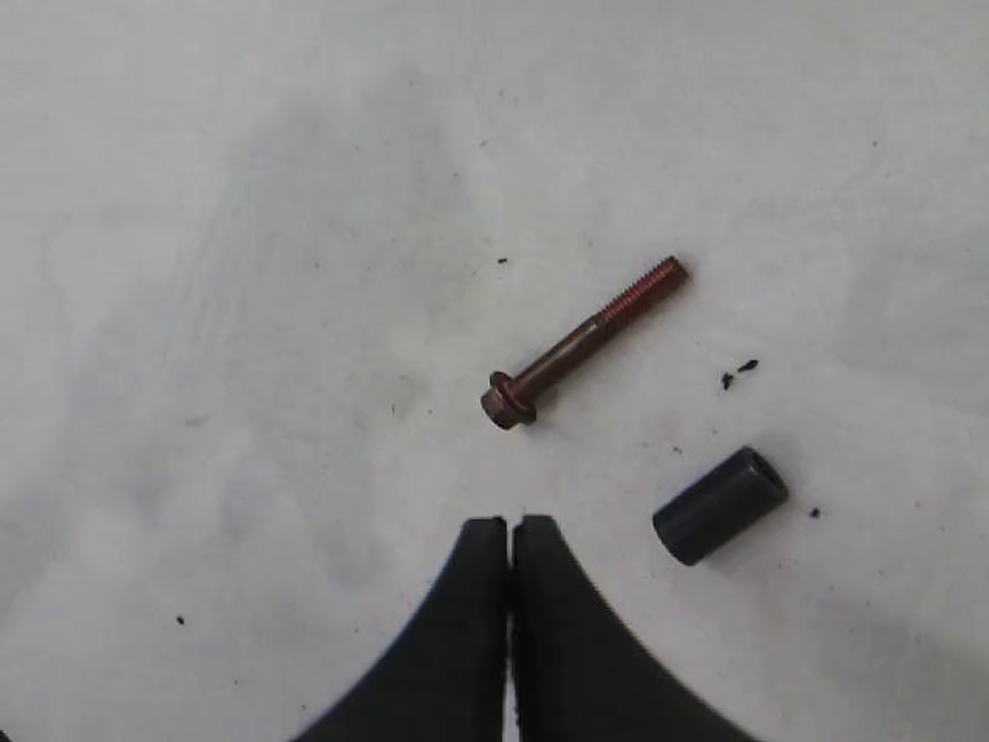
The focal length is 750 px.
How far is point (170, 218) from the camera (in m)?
0.309
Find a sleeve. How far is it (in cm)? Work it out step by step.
Pixel: (722, 506)
Opposite edges: (664, 547), (772, 468)
Size in pixels = √((772 - 664)² + (547 - 468)²) = 134 px
Physical size ≈ 3.5 cm
Depth = focal length · physical size / size in pixels = 750 · 3.5 / 134 = 19.6 cm
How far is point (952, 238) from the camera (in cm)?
18.3
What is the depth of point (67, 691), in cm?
34.8
